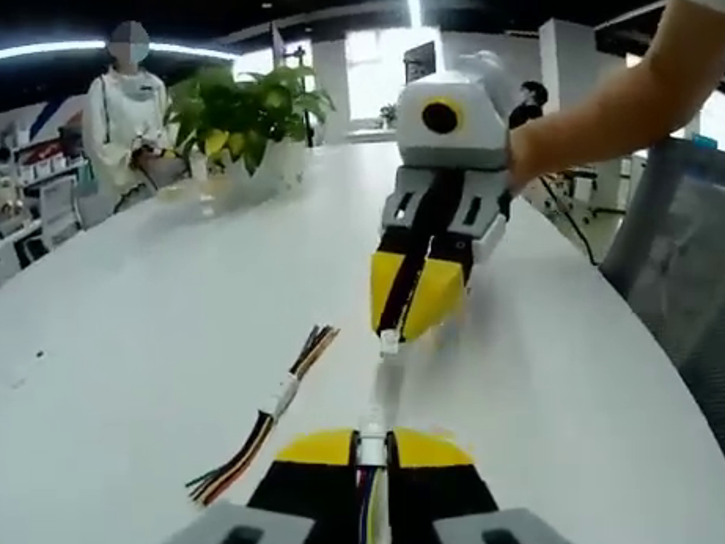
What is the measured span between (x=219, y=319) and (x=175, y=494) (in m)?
0.171

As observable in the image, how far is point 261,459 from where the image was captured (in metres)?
0.150

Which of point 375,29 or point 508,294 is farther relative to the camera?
point 375,29

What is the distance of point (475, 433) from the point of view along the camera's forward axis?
0.154 metres

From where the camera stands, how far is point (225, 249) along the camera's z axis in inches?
17.35

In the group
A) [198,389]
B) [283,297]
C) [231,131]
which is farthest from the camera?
[231,131]

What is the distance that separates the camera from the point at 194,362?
8.85 inches

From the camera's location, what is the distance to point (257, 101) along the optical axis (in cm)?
58.6

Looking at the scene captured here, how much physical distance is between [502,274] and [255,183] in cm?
55.3

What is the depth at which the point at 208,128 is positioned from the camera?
22.64 inches

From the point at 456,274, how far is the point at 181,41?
18.826 ft

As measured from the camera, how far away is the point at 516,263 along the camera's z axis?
32.6 cm

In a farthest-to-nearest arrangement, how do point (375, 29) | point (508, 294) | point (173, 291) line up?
point (375, 29), point (173, 291), point (508, 294)

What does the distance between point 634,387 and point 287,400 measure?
0.225 meters

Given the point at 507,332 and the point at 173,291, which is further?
the point at 173,291

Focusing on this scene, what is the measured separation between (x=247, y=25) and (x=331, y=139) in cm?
247.3

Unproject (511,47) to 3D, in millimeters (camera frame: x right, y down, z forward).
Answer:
(2447, -3769, 4195)

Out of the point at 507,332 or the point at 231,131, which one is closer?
the point at 507,332

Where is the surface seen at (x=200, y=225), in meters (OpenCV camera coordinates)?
(-0.308, -0.088, 0.574)

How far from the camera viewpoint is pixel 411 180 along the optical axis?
0.751ft

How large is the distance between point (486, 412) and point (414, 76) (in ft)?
10.234

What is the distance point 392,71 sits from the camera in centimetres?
472.9

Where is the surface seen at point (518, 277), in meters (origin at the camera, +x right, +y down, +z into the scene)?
(0.151, 0.005, 0.298)
